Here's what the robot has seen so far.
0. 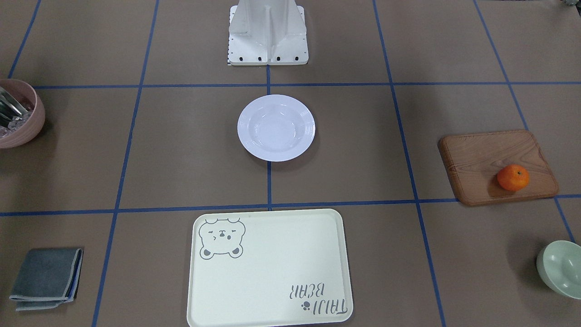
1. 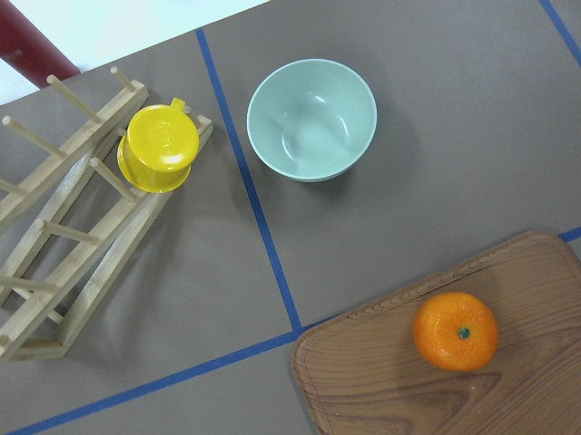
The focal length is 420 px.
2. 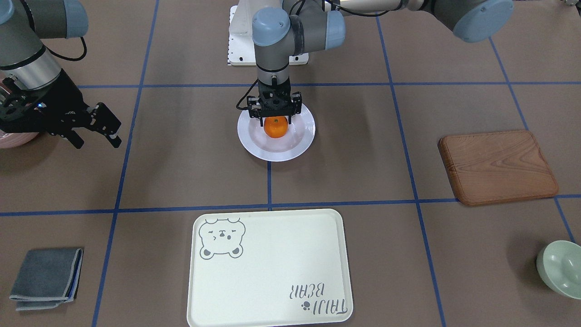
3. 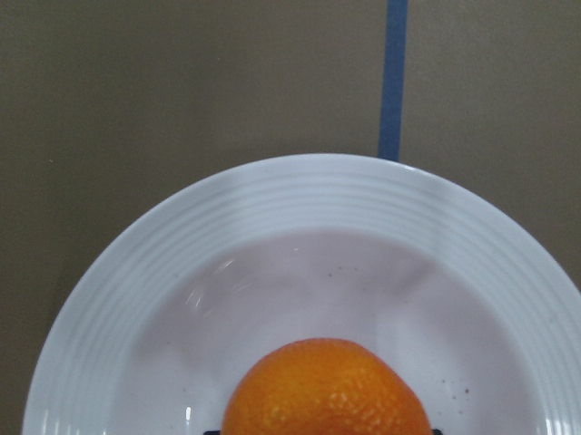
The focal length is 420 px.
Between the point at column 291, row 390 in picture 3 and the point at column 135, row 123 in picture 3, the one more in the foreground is the point at column 291, row 390 in picture 3.
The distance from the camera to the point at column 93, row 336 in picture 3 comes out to 16.0 cm.
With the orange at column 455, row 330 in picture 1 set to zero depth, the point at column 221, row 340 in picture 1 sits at 8.3 cm.
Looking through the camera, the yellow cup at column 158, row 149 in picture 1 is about 37.8 cm away.
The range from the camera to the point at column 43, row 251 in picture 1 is 50.1 cm.
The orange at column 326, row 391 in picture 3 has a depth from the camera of 13.2 cm.
